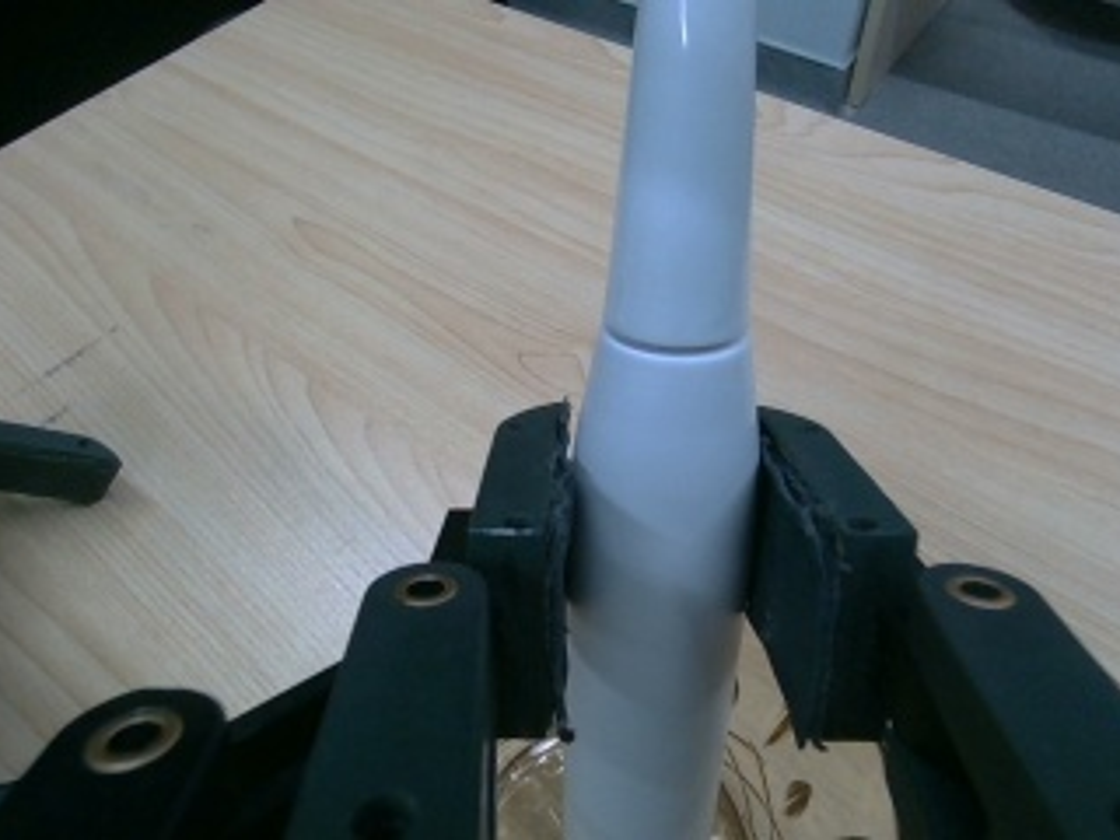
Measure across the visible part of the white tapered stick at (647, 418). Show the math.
Real size ~ 2.0 cm
Endpoints: (583, 416), (755, 423)
Size in pixels = sqrt((755 - 583)**2 + (423 - 416)**2) = 172 px
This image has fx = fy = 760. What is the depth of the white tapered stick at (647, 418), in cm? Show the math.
Distance from the camera = focal length * real size / size in pixels = 760 * 2.0 / 172 = 8.8 cm
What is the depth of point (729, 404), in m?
0.084
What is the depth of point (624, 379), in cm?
8.3
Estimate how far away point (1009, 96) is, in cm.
130.5
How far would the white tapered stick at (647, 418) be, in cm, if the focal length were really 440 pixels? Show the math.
Distance from the camera = focal length * real size / size in pixels = 440 * 2.0 / 172 = 5.1 cm
